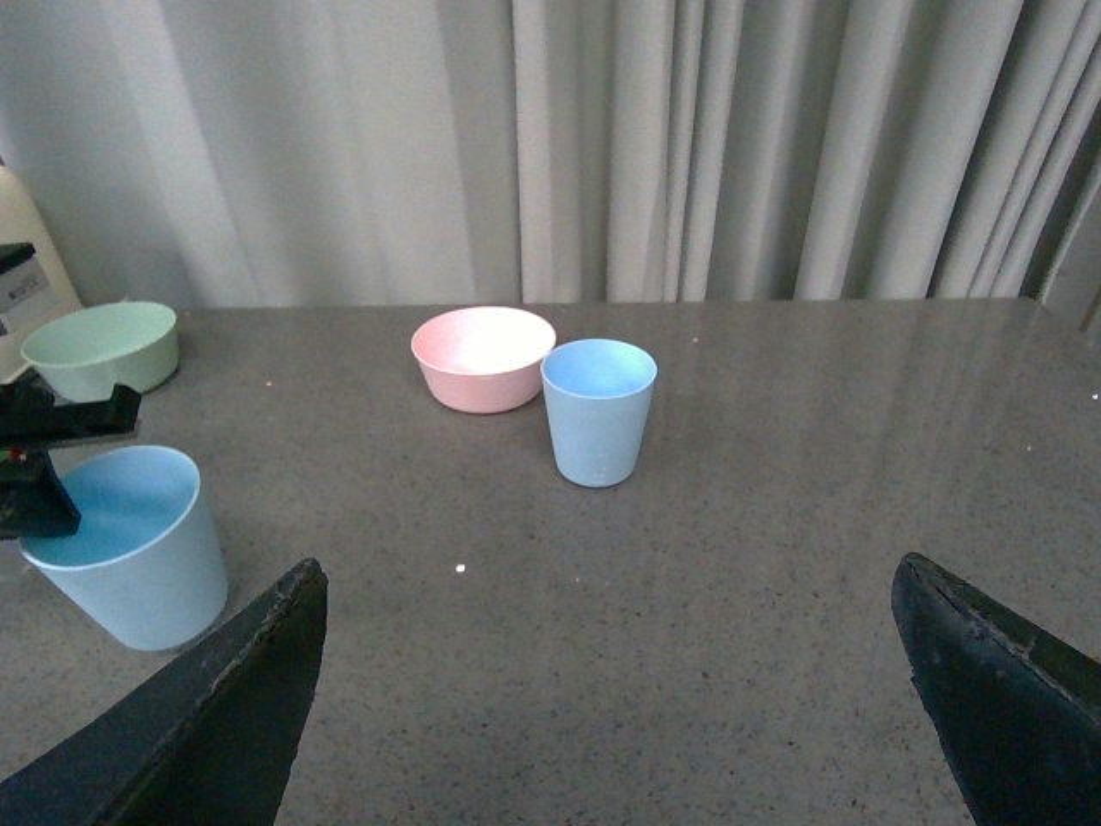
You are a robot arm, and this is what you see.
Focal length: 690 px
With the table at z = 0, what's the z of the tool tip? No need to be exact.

0.23 metres

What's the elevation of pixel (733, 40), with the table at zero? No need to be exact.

0.26 metres

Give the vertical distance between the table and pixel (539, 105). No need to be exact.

0.20 metres

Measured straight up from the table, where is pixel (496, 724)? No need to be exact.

0.00 metres

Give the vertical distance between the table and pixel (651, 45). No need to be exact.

0.25 metres

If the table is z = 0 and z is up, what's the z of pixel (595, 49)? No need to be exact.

0.25 metres

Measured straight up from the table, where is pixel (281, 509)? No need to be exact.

0.00 metres

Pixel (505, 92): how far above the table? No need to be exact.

0.21 metres

